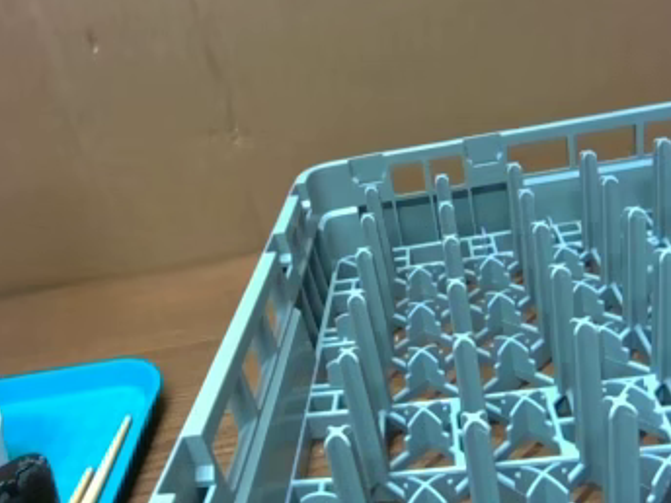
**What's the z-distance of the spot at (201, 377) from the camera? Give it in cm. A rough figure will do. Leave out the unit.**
46

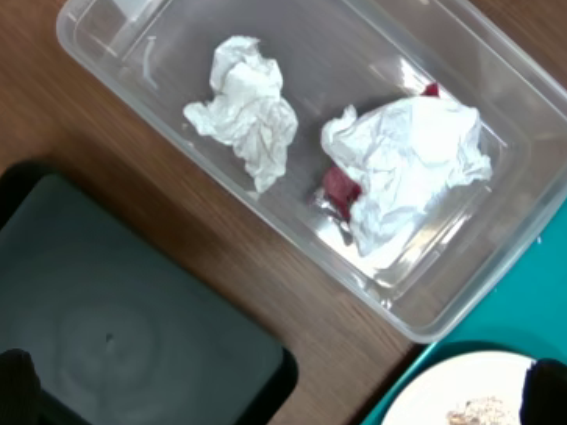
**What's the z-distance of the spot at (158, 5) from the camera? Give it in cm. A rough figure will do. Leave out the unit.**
40

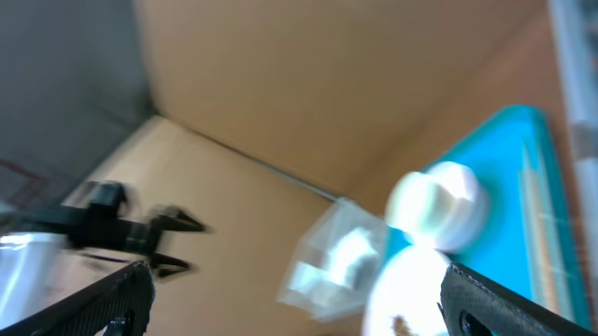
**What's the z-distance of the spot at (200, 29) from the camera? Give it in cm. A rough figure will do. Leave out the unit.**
70

